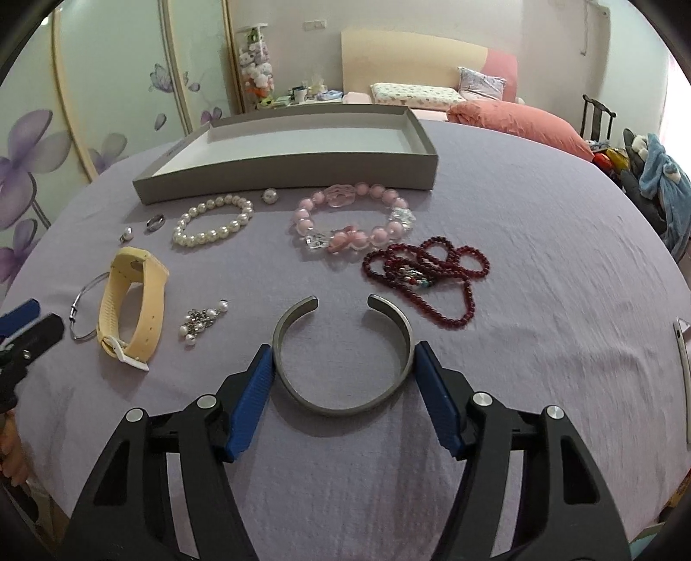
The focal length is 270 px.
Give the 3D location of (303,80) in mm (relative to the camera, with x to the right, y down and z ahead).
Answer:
(-344, -1639, 1720)

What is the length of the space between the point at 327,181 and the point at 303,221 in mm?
61

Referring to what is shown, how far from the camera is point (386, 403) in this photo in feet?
0.364

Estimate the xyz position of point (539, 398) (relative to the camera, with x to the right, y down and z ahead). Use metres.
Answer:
(0.101, 0.062, 0.102)

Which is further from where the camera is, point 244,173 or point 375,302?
point 244,173

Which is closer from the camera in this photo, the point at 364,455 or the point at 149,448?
the point at 149,448

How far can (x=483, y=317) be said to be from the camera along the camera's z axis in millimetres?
137

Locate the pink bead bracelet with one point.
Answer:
(355, 225)

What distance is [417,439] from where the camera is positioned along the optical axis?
0.098 metres

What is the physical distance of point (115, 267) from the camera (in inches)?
5.38

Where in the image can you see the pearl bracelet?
[214,221]

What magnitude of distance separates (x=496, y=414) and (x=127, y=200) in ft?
1.428

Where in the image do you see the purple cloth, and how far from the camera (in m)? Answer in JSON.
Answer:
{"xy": [540, 267], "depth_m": 0.160}

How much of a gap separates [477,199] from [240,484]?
271mm

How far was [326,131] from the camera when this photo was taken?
1.107 ft

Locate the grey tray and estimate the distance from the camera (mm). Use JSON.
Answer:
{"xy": [284, 171], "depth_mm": 216}

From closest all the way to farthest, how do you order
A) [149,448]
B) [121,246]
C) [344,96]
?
[149,448] < [121,246] < [344,96]

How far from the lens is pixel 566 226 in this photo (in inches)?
7.66

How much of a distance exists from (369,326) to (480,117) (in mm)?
1181

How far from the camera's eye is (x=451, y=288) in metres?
0.152

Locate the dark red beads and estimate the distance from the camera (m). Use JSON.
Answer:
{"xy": [427, 272], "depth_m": 0.156}

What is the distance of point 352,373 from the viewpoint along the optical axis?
0.122 m

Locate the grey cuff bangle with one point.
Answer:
[342,361]
